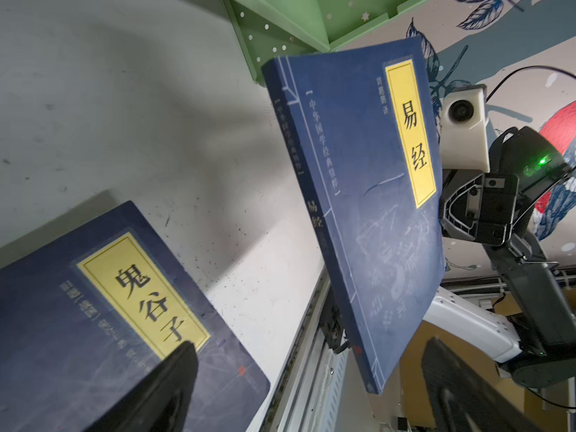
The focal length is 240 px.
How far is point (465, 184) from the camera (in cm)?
22.6
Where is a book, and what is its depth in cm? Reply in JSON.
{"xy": [349, 99], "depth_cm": 12.9}
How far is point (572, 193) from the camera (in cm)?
55.8
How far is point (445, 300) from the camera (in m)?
0.41
